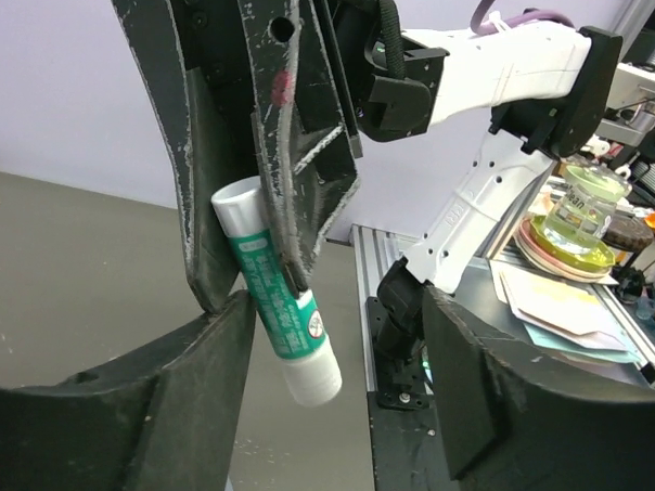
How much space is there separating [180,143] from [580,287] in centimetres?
96.6

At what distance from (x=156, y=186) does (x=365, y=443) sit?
587 mm

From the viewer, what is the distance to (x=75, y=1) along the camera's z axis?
2.045 feet

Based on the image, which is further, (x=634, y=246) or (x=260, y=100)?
(x=634, y=246)

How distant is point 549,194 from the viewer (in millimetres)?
1073

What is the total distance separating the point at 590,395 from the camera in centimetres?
6.2

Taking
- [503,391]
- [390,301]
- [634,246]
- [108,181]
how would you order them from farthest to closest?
[634,246], [108,181], [390,301], [503,391]

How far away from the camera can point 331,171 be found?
170 millimetres

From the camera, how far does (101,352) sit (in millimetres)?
497

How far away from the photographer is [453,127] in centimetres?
75.1

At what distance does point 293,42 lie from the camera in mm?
129

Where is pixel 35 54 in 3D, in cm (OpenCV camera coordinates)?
(-46.1, -30.1, 66.7)

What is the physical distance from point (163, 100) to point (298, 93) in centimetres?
4.9

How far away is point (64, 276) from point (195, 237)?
21.87 inches

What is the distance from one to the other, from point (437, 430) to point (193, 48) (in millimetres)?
515

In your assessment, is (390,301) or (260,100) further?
(390,301)

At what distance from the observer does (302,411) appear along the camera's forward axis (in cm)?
50.5

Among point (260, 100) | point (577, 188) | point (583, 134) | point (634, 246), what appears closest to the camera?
point (260, 100)

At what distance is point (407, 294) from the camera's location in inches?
20.51

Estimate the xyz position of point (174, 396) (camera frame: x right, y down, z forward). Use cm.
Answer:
(-2.9, 2.8, 8.0)

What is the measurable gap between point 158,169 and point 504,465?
0.802 m

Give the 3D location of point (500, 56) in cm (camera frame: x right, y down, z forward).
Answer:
(13.4, -14.6, 32.3)

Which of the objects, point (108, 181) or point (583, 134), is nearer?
point (583, 134)
